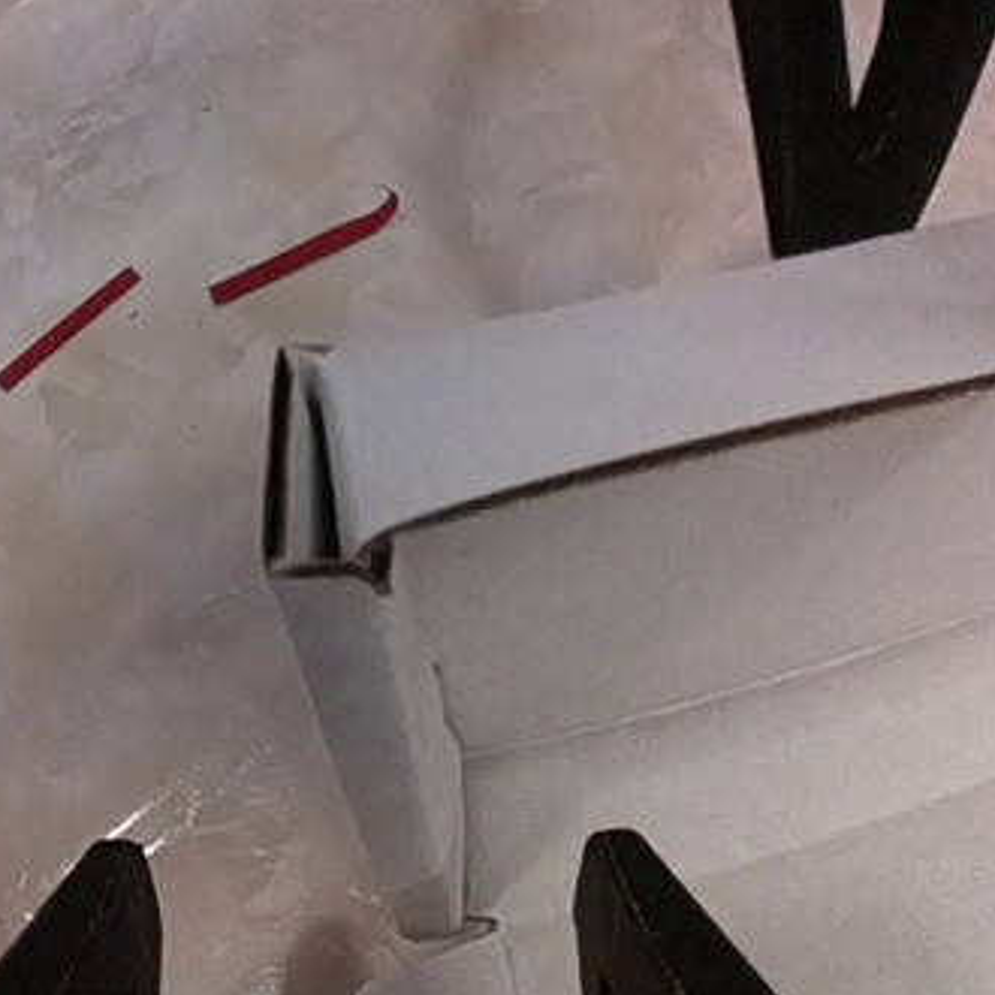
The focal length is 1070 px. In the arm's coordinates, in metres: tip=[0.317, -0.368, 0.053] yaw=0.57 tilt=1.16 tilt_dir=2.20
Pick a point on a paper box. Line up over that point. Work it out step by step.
Paper box: pixel (833, 571)
Where the gripper would land: (407, 940)
Gap right in the picture ≈ 0.055 m
Gap up in the picture ≈ 0.032 m
Picture right, in the arm's axes = (cos(yaw), sin(yaw)) = (cos(0.57), sin(0.57)) = (0.842, 0.540)
Picture up, in the arm's axes = (-sin(yaw), cos(yaw)) = (-0.540, 0.842)
Move = gap right × picture right + gap up × picture up = 0.055 × (0.842, 0.540) + 0.032 × (-0.540, 0.842) = (0.029, 0.057) m
Target = tip + move = (0.317, -0.368) + (0.029, 0.057) = (0.346, -0.311) m
Distance to move = √(0.029² + 0.057²) = 0.064 m
Lined up before moving (within 0.02 m)? 0.064 ≥ 0.02, so no
